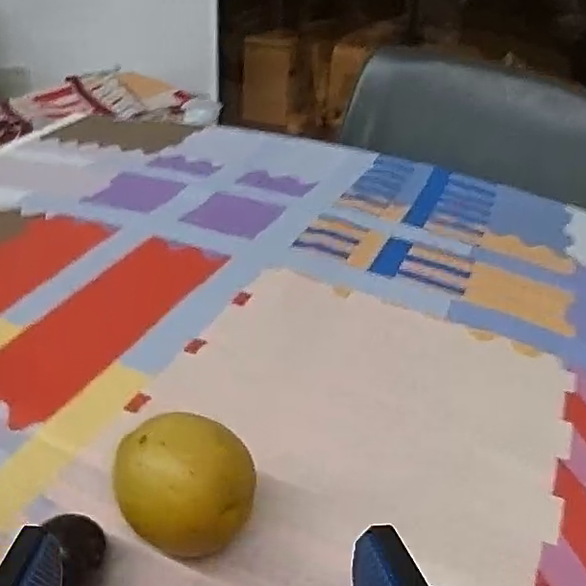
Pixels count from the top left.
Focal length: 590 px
<question>Hauling the pear over to the loose plum, which side of the pear is the leading side, left or right?</question>
<answer>left</answer>
<question>Which way would a fan aimed from the pear at the loose plum push the air, right or left as seen by the camera?</question>
<answer>left</answer>
